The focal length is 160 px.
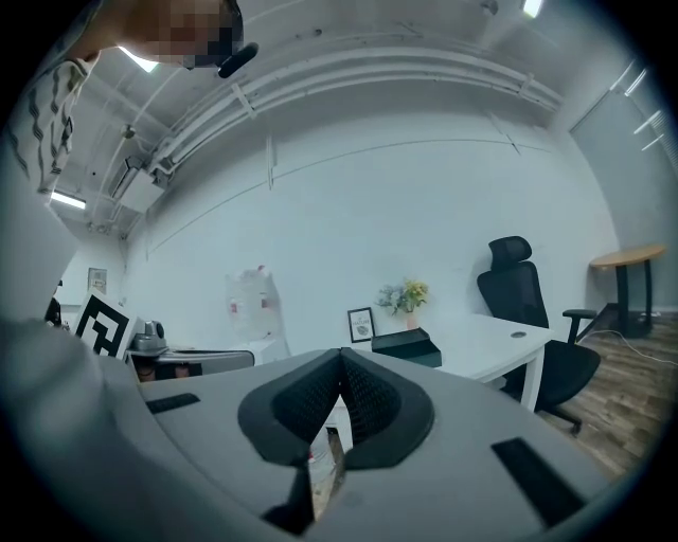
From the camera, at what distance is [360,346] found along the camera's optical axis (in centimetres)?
85.2

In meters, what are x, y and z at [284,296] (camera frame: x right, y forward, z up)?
(-0.396, 1.105, -0.185)

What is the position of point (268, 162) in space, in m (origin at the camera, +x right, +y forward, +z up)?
(-0.681, 1.289, 1.042)

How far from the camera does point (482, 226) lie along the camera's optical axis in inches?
35.57

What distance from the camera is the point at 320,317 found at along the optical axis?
3.417 ft

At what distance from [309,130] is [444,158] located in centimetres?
126.6

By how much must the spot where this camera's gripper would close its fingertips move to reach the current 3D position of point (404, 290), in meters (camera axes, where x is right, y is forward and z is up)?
(0.349, 0.708, -0.051)

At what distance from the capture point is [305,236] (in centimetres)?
113.1

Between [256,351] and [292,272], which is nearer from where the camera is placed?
[256,351]

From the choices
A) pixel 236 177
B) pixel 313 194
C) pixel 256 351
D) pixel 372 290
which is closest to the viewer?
pixel 256 351

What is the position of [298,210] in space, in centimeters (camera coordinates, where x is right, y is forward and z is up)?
(-31.9, 116.9, 47.1)

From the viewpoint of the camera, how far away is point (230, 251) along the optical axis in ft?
4.093

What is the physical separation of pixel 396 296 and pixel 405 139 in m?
1.322

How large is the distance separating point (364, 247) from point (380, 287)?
28.4 centimetres

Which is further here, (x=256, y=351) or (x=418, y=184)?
(x=418, y=184)

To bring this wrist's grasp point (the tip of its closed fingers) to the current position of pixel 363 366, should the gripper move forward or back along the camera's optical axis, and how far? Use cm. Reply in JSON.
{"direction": "back", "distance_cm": 2.6}

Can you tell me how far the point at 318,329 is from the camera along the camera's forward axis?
1.033 meters

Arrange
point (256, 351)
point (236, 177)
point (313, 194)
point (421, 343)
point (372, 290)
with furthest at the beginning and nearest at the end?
point (236, 177) → point (313, 194) → point (372, 290) → point (256, 351) → point (421, 343)

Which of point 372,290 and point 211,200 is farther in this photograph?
point 211,200

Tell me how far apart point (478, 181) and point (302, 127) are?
5.596 feet

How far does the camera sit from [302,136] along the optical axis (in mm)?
1276

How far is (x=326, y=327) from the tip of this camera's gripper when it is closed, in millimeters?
977

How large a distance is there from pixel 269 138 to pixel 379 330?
2104 millimetres

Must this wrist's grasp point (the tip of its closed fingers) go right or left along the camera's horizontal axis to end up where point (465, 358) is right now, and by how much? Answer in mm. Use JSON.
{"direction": "right", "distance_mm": 453}

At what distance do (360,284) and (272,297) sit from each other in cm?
62.9

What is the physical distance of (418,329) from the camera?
2.269 ft

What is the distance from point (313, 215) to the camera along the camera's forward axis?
3.742ft
